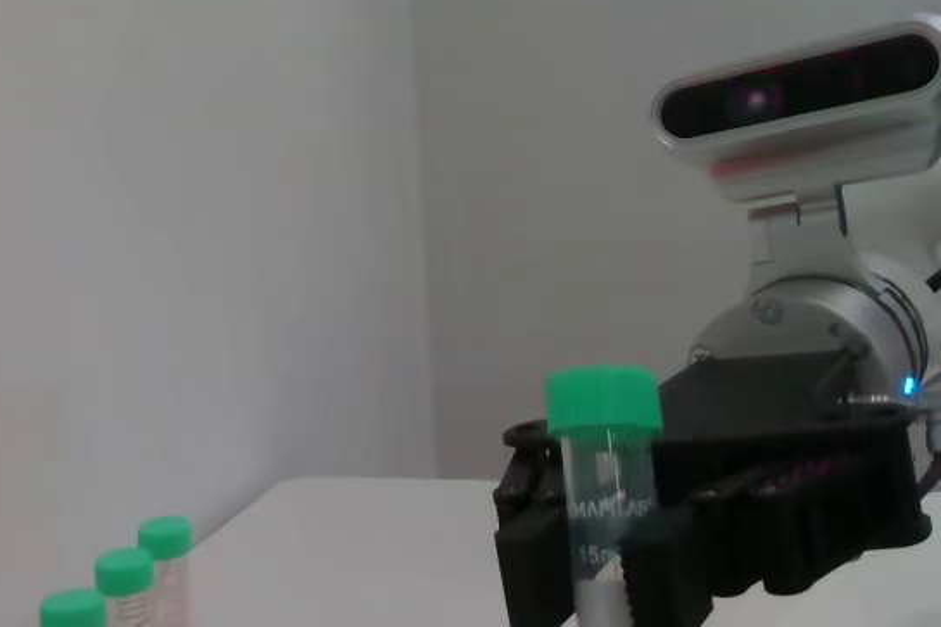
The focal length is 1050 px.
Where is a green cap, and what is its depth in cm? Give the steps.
Pixel: (164, 536)
Edge pixels: (138, 538), (192, 538)
Span in pixels = 192 − 138 = 54 px
Physical span ≈ 2.6 cm
Distance from the camera = focal length × physical span ÷ span in pixels = 1050 × 2.6 ÷ 54 = 50.6 cm
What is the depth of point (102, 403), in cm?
68.9
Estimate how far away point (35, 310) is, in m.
0.639
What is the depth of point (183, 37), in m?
0.782
